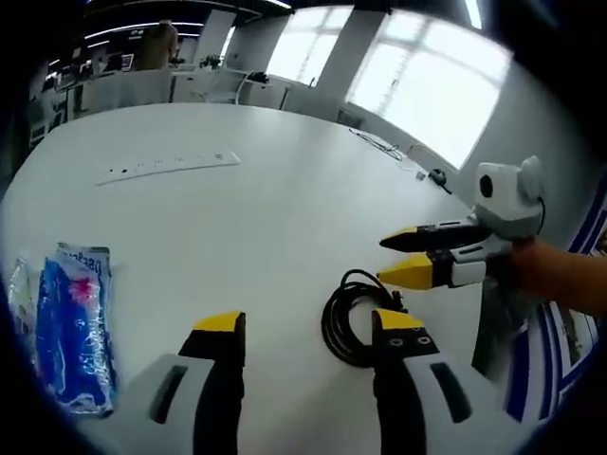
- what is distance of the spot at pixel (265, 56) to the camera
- I'd estimate 324.2 cm.
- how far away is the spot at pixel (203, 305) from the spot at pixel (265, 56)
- Around 505.5 cm.
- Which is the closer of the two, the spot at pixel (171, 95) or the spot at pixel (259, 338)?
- Going with the spot at pixel (259, 338).
